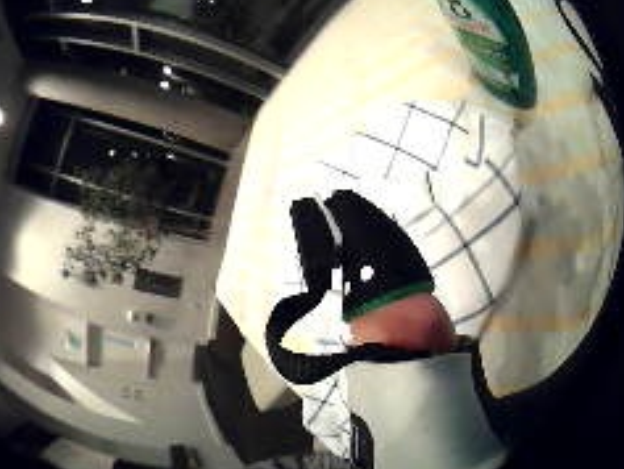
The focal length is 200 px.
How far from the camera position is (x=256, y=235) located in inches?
24.50

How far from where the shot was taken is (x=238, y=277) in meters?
0.704

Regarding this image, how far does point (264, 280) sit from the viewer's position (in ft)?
1.718

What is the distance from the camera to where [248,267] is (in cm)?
63.7
